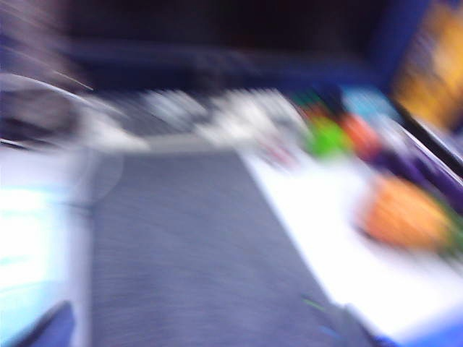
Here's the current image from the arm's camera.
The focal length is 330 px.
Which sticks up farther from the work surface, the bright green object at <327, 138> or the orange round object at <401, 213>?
the orange round object

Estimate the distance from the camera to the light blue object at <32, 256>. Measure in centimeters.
33.8 cm

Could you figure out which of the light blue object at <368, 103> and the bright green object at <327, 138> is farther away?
the light blue object

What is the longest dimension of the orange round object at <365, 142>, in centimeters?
9.9 cm

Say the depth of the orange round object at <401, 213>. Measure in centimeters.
47.3 cm

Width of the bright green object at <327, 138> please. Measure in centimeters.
8.1 cm

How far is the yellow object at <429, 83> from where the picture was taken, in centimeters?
85.0 cm

